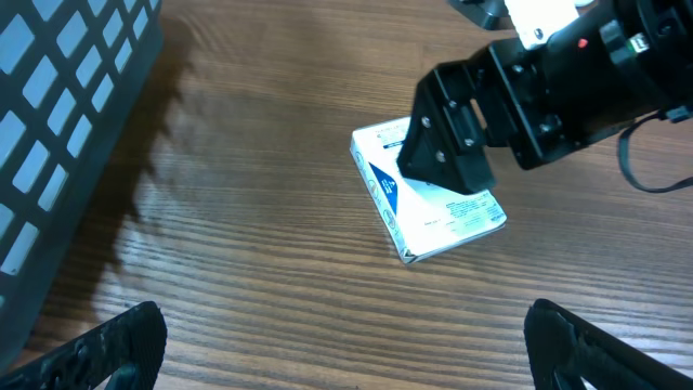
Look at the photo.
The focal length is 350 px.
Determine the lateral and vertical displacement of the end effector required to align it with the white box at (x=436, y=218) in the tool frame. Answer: Right: 62mm, then down: 50mm
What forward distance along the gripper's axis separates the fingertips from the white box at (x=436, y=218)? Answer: Roughly 143mm
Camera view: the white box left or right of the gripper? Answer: Right
